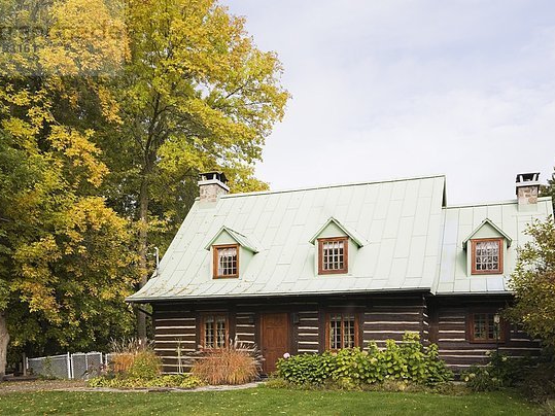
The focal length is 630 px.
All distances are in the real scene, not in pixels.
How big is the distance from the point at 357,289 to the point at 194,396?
5.92 metres

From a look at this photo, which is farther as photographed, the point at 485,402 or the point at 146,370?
the point at 146,370

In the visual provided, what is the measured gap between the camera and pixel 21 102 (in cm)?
2254

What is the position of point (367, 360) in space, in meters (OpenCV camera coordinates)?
(2.57, 4.38, 18.17)

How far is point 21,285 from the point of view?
21.8m

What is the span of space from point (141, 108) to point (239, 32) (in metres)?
5.95

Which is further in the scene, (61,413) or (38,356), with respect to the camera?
(38,356)

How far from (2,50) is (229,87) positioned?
33.7 feet

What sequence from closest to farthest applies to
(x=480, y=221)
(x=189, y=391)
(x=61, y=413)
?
(x=61, y=413) < (x=189, y=391) < (x=480, y=221)

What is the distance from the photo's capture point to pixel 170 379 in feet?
66.4

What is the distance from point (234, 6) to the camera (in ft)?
97.5

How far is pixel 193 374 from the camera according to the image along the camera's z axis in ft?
66.1

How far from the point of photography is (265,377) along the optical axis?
68.2 ft

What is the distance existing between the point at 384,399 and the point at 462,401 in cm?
187

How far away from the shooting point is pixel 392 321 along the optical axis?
19388 mm

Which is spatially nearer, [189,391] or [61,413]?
[61,413]

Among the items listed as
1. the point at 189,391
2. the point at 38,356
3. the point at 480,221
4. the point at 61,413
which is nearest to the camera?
the point at 61,413

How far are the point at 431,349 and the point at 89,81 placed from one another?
16309 mm

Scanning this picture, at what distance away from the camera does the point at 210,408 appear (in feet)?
48.1

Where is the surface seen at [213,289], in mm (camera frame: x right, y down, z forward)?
(-2162, 2772, 21486)

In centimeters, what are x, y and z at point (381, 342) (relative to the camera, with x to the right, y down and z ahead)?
(318, 411, 1939)

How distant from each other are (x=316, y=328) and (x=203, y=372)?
384 centimetres

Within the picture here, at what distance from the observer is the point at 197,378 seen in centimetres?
1971
